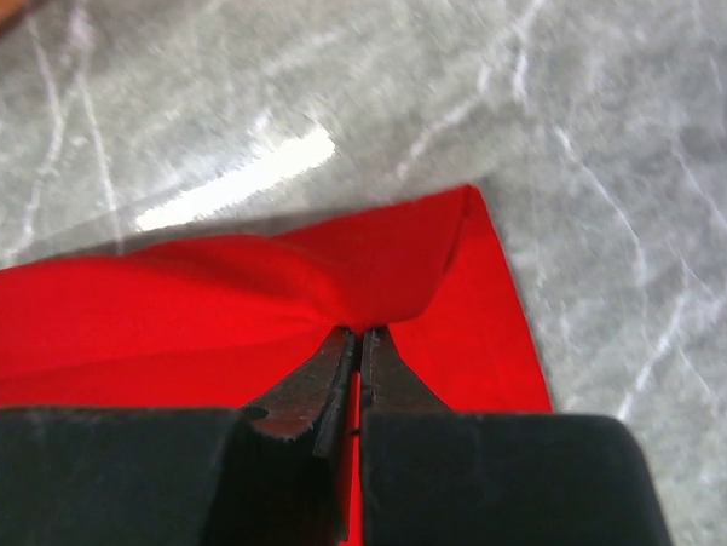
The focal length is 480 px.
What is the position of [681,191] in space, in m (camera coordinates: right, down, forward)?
(0.142, -0.036, 0.205)

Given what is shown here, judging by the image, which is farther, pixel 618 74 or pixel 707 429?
pixel 707 429

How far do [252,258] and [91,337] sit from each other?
0.115 metres

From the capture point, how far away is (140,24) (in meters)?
0.232

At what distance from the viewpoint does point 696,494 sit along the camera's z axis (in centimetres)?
24.4

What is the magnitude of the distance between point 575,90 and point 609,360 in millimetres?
131

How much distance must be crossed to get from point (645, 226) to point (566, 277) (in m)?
0.041

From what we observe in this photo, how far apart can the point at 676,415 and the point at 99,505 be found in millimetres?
275

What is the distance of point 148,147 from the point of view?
9.85 inches

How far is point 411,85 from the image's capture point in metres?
0.215

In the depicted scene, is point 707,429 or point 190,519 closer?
point 190,519

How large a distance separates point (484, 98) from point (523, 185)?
43mm

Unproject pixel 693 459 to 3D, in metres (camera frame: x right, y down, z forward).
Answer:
(0.171, 0.096, 0.239)

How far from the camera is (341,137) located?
0.228 m

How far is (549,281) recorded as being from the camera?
22.8 cm

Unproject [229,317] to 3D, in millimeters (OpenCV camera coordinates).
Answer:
(-70, 23, 250)

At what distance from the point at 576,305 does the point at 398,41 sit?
5.90 inches

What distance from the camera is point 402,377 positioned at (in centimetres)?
9.3

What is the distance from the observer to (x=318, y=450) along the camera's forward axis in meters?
0.049

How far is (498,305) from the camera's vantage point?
23.5 cm

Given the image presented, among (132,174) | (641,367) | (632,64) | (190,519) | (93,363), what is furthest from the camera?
(93,363)

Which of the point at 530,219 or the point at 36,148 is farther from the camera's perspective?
the point at 36,148

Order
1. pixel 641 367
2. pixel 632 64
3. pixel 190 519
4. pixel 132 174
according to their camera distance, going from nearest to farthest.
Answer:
pixel 190 519 < pixel 632 64 < pixel 641 367 < pixel 132 174
